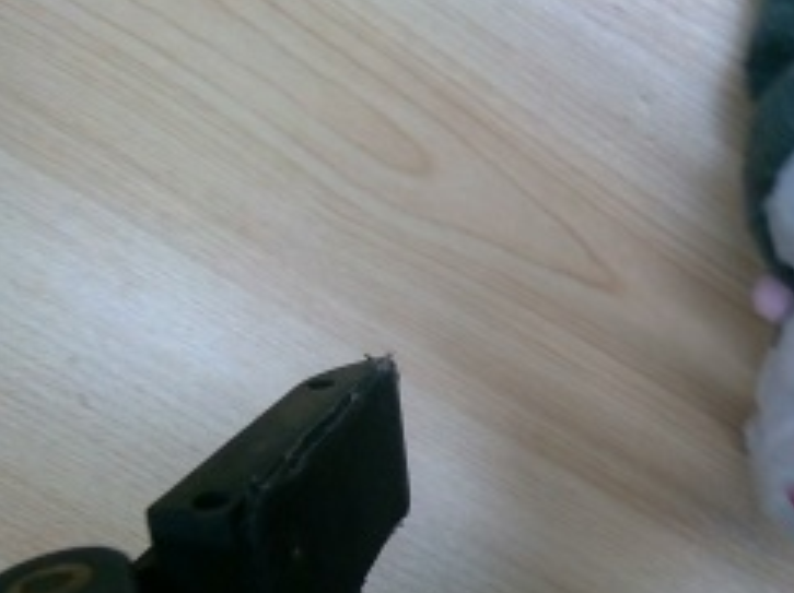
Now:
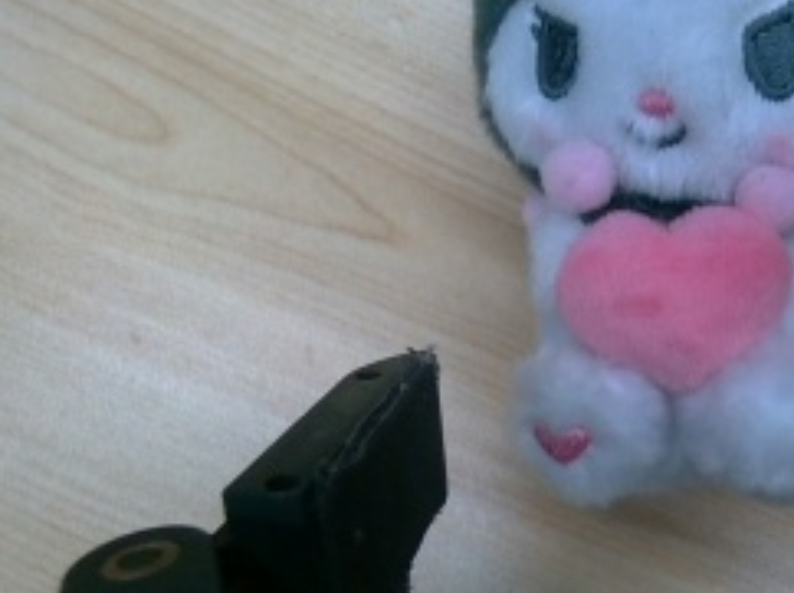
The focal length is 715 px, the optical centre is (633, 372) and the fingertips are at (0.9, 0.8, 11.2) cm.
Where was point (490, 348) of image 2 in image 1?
[682, 395]
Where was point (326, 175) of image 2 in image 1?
[562, 225]
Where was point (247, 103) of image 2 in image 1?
[503, 152]
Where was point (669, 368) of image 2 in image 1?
out of view
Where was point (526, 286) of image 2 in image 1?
[741, 355]
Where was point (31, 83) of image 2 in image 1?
[314, 106]
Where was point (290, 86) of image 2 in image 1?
[542, 143]
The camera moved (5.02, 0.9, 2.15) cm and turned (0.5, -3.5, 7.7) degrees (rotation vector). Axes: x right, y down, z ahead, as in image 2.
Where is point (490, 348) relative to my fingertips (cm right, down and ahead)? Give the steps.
Match in image 1: (682, 395)
Lens distortion: small
Corrected for the turn = (682, 395) rotated by (-0.5, 3.5, -7.7) degrees = (729, 392)
Parallax in x = 729 - 490 = 239 px
Pixels from centre = 729 - 633 = 96 px
Depth = (focal length · move right - pixels from centre · move ahead) / parallax = (715 · 5.02 - 96 · 2.15) / 239 = (3589.3 - 206.4) / 239 = 3382.9 / 239 = 14.2 cm
Right of the camera = (x - centre x) · depth / focal length = (490 - 633) · 14.2 / 715 = -2.8 cm
Down from the camera = (y - centre y) · depth / focal length = (348 - 372) · 14.2 / 715 = -0.5 cm
Offset = (right, down, depth) - fingertips = (-2.8, -0.5, 14.2) - (0.9, 0.8, 11.2) = (-3.7, -1.3, 3.0) cm
If I closed now, would that point be between the fingertips? no
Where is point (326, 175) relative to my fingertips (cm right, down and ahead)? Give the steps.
Match in image 1: (562, 225)
Lens distortion: small
Corrected for the turn = (562, 225) rotated by (-0.5, 3.5, -7.7) degrees = (587, 240)
Parallax in x = 587 - 326 = 261 px
Pixels from centre = 587 - 633 = -46 px
Depth = (focal length · move right - pixels from centre · move ahead) / parallax = (715 · 5.02 - (-46) · 2.15) / 261 = (3589.3 - (-98.9)) / 261 = 3688.2 / 261 = 14.1 cm
Right of the camera = (x - centre x) · depth / focal length = (326 - 633) · 14.1 / 715 = -6.1 cm
Down from the camera = (y - centre y) · depth / focal length = (175 - 372) · 14.1 / 715 = -3.9 cm
Offset = (right, down, depth) - fingertips = (-6.1, -3.9, 14.1) - (0.9, 0.8, 11.2) = (-7.0, -4.7, 2.9) cm
If I closed now, would that point be between the fingertips? no
